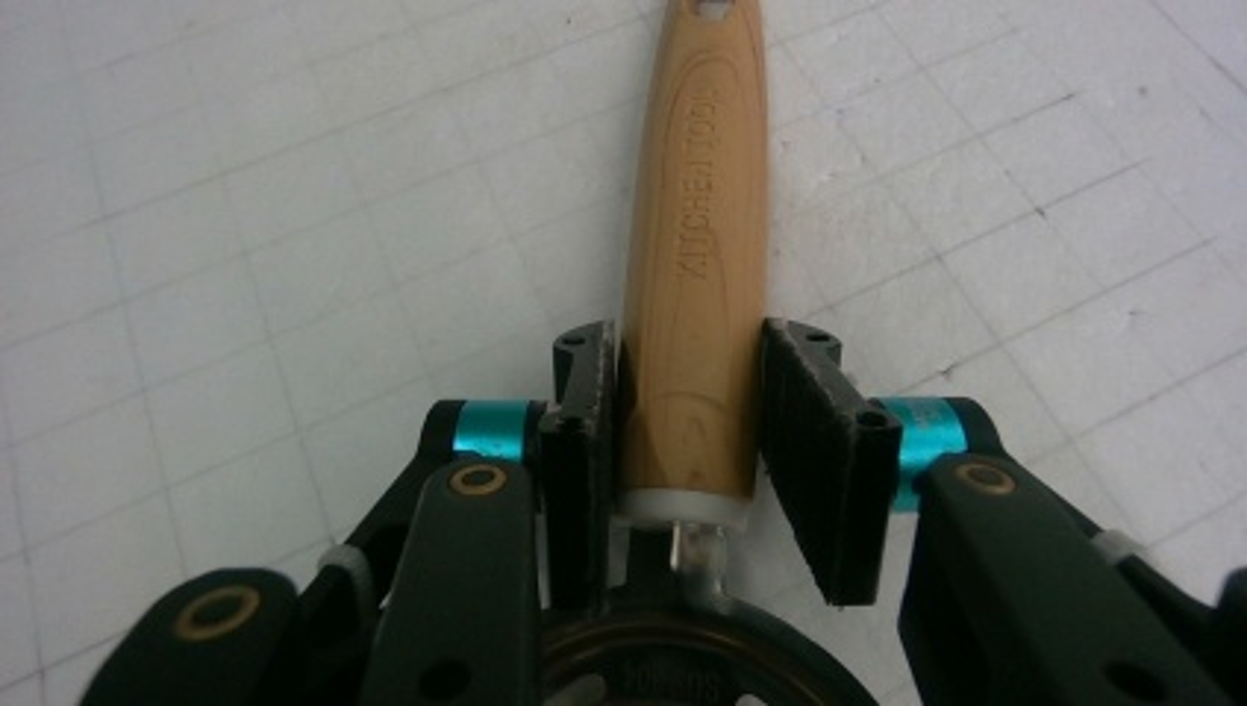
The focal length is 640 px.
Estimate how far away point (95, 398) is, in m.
0.114
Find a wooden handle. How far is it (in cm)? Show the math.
Location: (698, 219)
Edge pixels: (633, 243), (765, 251)
Span in the image = sqrt((765 - 633)^2 + (251 - 243)^2) = 132 px
Actual span ≈ 2.0 cm
Distance from the camera = focal length * actual span / span in the image = 640 * 2.0 / 132 = 9.7 cm
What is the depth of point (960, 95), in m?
0.133
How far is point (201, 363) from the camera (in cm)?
11.6
